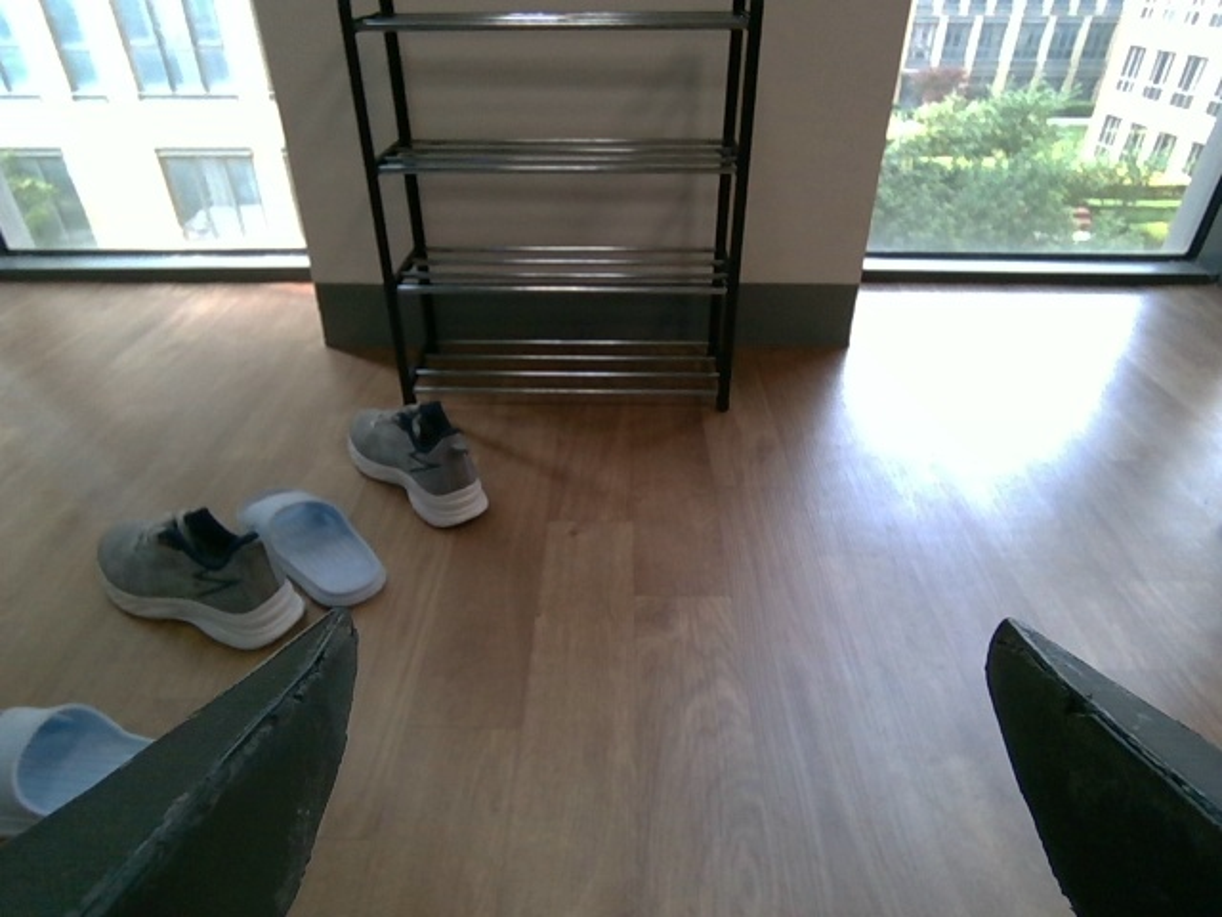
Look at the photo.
Q1. Which thirds line would the four-tier shoe rack at <405, 157> have to cross the centre of the frame to reach: left or right?
A1. right

Q2. In a per-half count of items, which half's total, left or right, does the grey sneaker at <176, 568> not add to?
A2. right

Q3. Suppose the photo fades out column by column, beginning on the left. Is the four-tier shoe rack at <405, 157> gone before the middle of the picture?
A3. yes

